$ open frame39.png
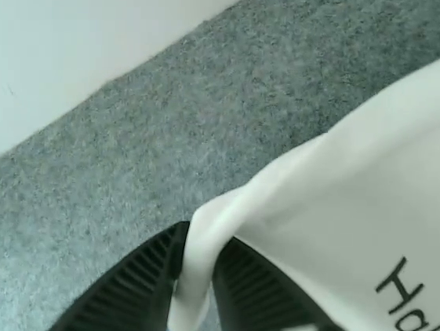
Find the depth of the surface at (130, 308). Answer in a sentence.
The depth is 3.5 inches.
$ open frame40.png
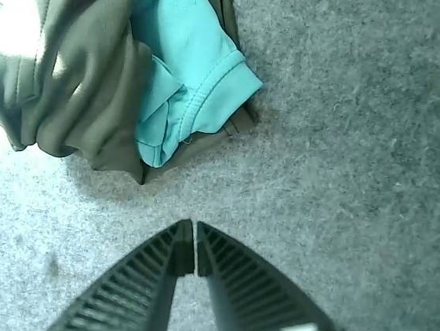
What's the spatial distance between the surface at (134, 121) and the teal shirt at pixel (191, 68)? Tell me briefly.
Straight line: 1.9 inches.
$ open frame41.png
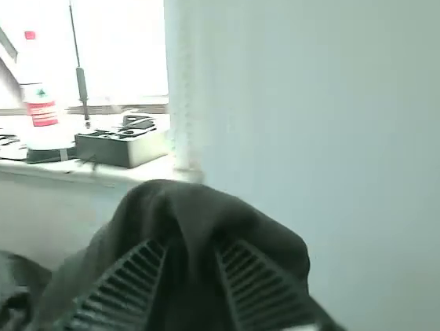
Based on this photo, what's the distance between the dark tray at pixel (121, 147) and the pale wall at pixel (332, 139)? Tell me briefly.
Around 17.6 inches, point to point.
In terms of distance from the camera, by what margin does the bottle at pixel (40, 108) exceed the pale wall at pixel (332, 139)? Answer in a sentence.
The bottle at pixel (40, 108) is farther by 21.9 inches.
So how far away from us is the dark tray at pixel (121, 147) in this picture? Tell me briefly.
29.5 inches, roughly.
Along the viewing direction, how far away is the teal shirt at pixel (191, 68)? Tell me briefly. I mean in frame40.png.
Somewhere near 8.8 inches.
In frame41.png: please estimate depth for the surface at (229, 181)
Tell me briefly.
Somewhere near 22.2 inches.
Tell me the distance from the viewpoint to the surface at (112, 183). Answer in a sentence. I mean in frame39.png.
It's 12.0 inches away.
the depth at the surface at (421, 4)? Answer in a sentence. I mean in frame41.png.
The depth is 16.3 inches.
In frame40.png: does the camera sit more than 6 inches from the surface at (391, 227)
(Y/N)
Y.
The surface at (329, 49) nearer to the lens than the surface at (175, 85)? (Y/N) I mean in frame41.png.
Y.
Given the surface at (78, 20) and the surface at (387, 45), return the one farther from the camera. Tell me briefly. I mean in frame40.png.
Farther: the surface at (387, 45)
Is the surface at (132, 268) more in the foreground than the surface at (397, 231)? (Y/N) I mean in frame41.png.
Y.
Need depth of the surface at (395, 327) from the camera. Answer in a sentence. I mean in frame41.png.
The surface at (395, 327) sits about 21.0 inches away.
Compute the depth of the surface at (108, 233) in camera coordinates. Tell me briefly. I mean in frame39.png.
Approximately 11.5 inches.
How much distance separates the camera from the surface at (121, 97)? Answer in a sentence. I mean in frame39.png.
Its depth is about 13.0 inches.
